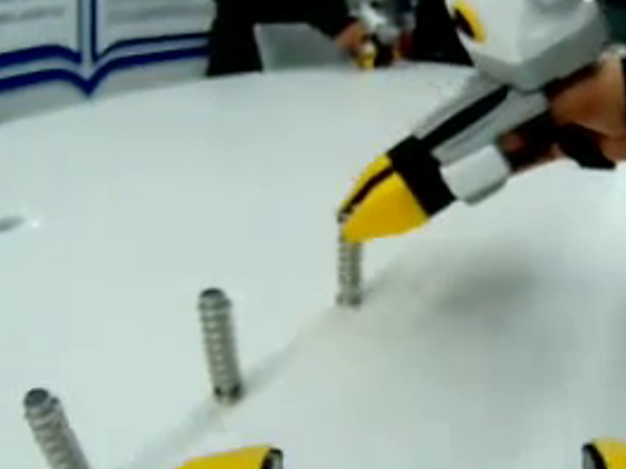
camera-nearest of the spot at <15, 46> and the spot at <129, 58> ... the spot at <15, 46>
viewer distance to the spot at <429, 451> ... 7.9 inches
range to the spot at <286, 110> ... 34.7 inches
distant one of the spot at <136, 122>, the spot at <529, 360> ... the spot at <136, 122>
